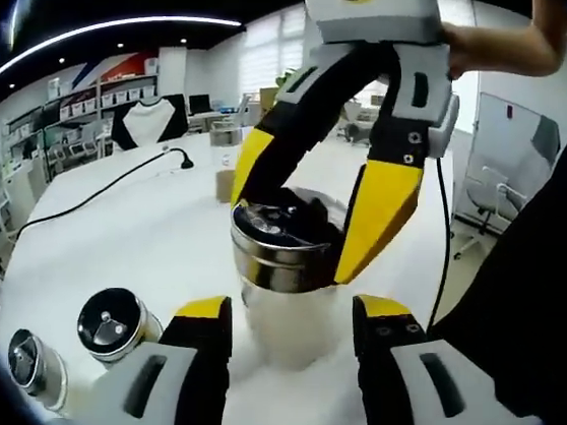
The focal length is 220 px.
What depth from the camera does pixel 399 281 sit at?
0.20 m

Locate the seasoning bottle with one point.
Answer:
[293, 313]

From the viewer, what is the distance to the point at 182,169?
0.53 metres

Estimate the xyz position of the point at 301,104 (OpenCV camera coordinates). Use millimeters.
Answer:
(9, -59, 107)

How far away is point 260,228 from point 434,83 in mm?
107

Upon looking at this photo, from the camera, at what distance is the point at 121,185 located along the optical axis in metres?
0.43

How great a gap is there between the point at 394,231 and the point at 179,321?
9.9 centimetres

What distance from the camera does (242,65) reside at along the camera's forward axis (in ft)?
11.23

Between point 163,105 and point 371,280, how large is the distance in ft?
4.18

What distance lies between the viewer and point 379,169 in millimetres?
77

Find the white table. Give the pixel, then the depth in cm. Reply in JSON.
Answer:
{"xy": [135, 237], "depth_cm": 25.9}

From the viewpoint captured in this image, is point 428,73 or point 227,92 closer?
point 428,73

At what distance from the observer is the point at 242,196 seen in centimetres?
11.6

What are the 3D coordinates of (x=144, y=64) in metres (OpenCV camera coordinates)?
(-3.071, -3.125, 3.041)

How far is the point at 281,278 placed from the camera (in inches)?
3.77

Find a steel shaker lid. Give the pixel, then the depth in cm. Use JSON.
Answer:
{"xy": [279, 242], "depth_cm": 9.2}

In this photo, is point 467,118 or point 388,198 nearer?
point 388,198

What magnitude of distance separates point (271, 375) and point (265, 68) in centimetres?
392.4

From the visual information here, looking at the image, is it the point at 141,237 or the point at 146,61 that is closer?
the point at 141,237

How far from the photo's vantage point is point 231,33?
329.2 centimetres
